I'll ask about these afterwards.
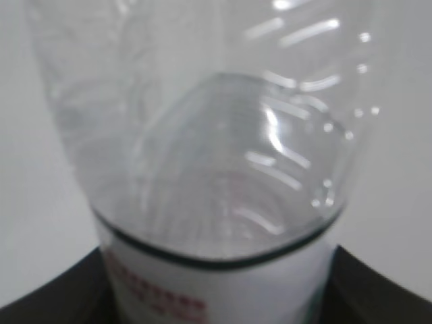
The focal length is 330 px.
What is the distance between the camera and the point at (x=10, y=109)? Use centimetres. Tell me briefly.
27.6 centimetres.
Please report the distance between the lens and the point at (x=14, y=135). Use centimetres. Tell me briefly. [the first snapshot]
It's roughly 28.2 centimetres from the lens.
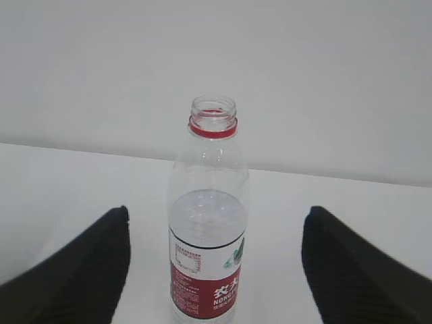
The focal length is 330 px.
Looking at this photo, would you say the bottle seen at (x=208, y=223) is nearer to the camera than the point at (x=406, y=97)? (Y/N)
Y.
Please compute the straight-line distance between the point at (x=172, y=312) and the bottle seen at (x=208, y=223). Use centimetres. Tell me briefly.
Close to 14.7 centimetres.
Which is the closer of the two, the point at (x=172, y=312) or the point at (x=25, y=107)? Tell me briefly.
The point at (x=172, y=312).
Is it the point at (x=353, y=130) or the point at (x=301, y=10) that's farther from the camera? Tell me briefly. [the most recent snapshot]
Farther: the point at (x=353, y=130)
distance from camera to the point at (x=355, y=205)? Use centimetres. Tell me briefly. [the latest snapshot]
Close to 47.4 centimetres.
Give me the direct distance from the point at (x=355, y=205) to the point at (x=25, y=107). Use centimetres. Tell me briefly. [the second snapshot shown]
approx 52.4 centimetres
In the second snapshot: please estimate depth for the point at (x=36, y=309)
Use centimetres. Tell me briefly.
About 6.3 centimetres from the camera.
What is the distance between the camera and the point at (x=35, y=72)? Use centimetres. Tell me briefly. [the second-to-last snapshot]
It's about 30.4 centimetres away.
